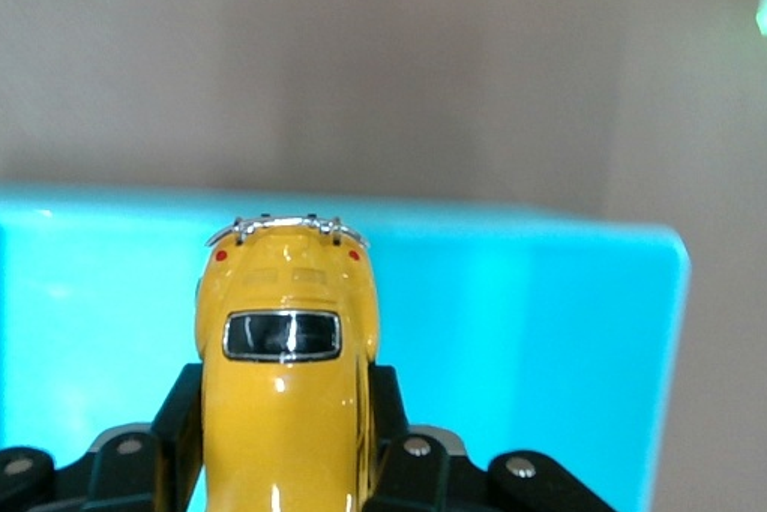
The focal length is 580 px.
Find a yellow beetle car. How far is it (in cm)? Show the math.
Position in the image: (287, 322)
Endpoints: (203, 373), (368, 373)
Apparent span = 368 - 203 = 165 px
Real span ~ 4.0 cm
Distance from the camera = focal length * real span / apparent span = 580 * 4.0 / 165 = 14.1 cm
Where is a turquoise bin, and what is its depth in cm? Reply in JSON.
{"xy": [11, 317], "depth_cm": 28.3}
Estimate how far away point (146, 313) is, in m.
0.296
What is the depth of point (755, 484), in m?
0.401
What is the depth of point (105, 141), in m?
0.282
